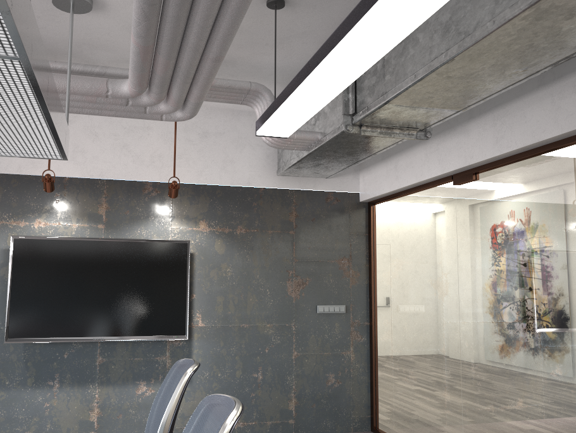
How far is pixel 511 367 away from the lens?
395 centimetres

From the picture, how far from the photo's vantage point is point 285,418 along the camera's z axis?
5679 millimetres

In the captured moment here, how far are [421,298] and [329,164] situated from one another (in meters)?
1.51

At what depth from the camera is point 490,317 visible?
4.19 m

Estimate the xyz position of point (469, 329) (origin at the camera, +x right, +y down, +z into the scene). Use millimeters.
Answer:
(1419, 882, 4422)

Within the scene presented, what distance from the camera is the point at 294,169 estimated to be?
5632 millimetres

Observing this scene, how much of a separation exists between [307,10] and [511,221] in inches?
80.2

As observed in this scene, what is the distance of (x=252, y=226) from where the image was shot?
581 cm

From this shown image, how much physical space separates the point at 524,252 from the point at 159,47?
2.72m

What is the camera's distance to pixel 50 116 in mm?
2568

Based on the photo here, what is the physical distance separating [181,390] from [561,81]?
2826 millimetres

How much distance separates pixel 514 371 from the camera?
3907 mm

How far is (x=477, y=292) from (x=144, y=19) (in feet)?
10.2

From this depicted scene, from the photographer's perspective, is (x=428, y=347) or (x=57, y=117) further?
(x=428, y=347)

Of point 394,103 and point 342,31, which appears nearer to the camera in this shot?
point 342,31

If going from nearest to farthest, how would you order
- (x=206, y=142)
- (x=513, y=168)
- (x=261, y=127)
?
(x=261, y=127) → (x=513, y=168) → (x=206, y=142)

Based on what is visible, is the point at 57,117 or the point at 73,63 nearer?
the point at 57,117

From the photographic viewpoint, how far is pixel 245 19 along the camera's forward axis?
389 centimetres

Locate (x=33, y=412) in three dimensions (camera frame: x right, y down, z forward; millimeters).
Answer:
(-2304, 1768, 5008)

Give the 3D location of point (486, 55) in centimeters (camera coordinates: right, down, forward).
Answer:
(99, -81, 284)

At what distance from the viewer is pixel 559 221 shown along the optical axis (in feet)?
11.8

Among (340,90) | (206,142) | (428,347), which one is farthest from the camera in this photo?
(206,142)

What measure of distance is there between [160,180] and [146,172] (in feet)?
0.53
